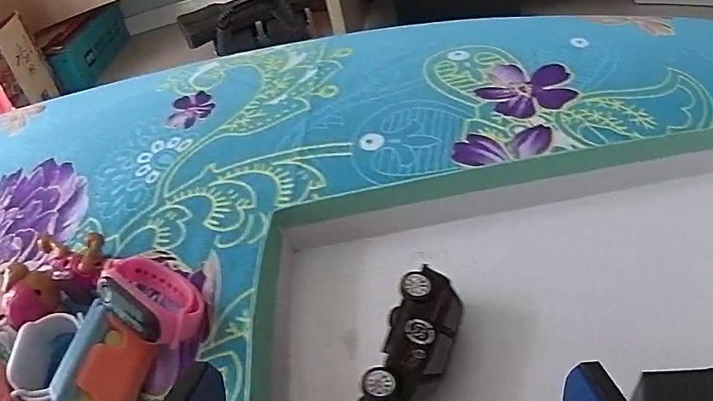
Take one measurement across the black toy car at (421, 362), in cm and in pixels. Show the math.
Real span ≈ 2.5 cm
Edges: (383, 347), (443, 371)
Span in pixels = √((443 - 383)² + (371 - 347)²) = 65 px
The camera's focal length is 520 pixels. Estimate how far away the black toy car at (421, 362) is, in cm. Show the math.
Distance = focal length × real span / span in pixels = 520 × 2.5 / 65 = 20.0 cm
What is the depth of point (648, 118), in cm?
29.3
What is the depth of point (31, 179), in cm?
37.2
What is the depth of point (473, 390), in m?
0.20
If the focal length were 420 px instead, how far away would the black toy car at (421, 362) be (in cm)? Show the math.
Distance = focal length × real span / span in pixels = 420 × 2.5 / 65 = 16.2 cm
